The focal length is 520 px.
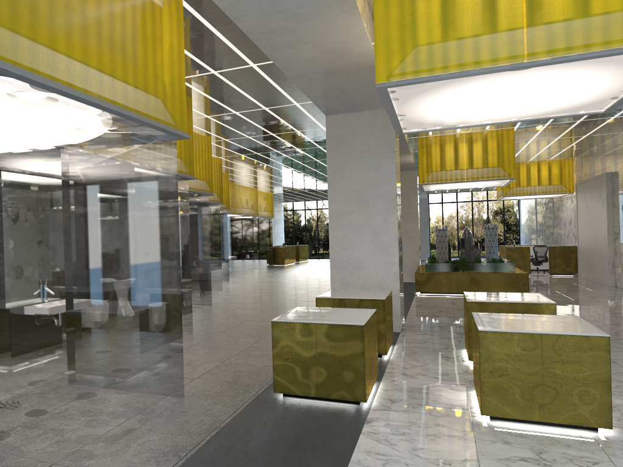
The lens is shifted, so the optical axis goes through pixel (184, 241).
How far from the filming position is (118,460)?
5.57m

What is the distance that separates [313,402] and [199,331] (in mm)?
6016

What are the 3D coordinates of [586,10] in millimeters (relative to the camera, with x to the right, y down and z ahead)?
(4149, -2385, 5363)

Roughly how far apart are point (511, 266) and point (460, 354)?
10877 millimetres

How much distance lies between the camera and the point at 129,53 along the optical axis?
20.8ft

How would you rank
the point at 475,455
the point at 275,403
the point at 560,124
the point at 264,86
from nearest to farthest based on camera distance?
the point at 475,455
the point at 275,403
the point at 264,86
the point at 560,124

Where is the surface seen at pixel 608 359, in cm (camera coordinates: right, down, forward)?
(473, 132, 581)

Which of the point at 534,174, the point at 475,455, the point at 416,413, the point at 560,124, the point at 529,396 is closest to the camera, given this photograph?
the point at 475,455

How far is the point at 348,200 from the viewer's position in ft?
42.2

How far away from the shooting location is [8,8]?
4556 mm

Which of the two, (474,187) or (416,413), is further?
(474,187)

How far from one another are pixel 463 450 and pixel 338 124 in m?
9.02

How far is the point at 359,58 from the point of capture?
884cm

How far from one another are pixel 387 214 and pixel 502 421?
6.79 meters

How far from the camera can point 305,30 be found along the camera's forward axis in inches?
298

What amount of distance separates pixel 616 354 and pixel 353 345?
634cm

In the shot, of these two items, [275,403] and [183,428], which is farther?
[275,403]

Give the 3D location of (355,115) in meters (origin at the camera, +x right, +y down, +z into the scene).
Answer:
(4.18, -3.10, 12.75)

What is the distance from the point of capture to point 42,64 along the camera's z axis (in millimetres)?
4932

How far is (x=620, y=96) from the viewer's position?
23.4 ft

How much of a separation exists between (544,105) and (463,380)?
14.1 ft

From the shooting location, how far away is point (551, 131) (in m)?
18.8

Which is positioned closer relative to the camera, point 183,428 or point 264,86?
point 183,428
